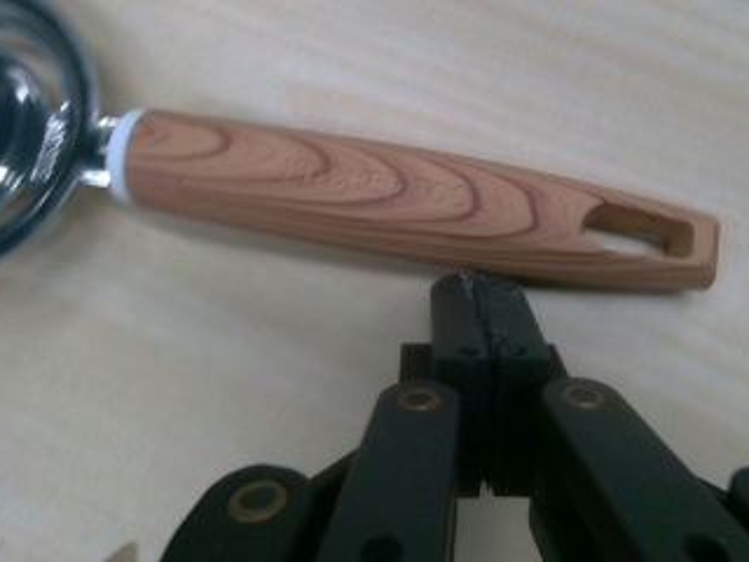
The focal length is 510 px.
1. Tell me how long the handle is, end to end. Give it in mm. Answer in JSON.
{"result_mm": 142}
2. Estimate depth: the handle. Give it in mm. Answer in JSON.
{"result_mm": 116}
